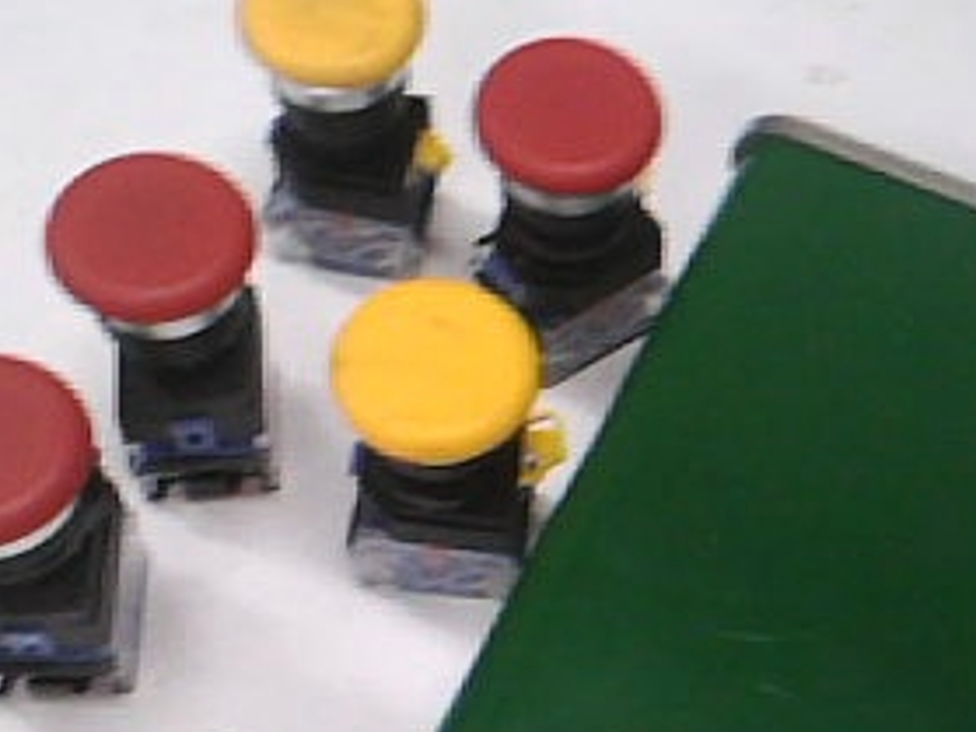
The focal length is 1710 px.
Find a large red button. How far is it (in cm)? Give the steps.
Location: (148, 239)
Opposite edges: (47, 239), (257, 239)
Size in pixels = 257 - 47 = 210 px
True size ≈ 3.7 cm
Distance = focal length * true size / size in pixels = 1710 * 3.7 / 210 = 30.1 cm
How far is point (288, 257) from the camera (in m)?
0.40
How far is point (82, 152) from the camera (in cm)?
41.7
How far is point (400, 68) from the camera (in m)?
0.35
